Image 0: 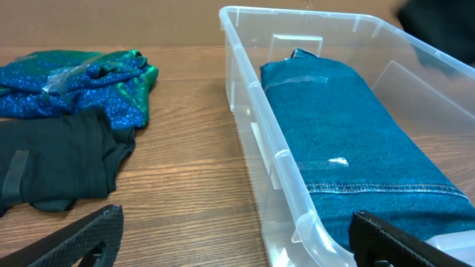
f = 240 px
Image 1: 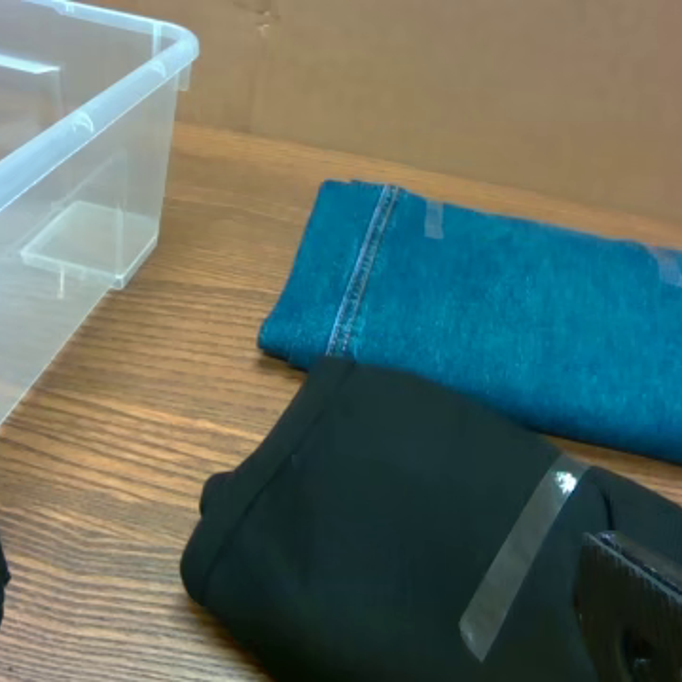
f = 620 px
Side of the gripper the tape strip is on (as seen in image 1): right
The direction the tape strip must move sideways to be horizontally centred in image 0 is right.
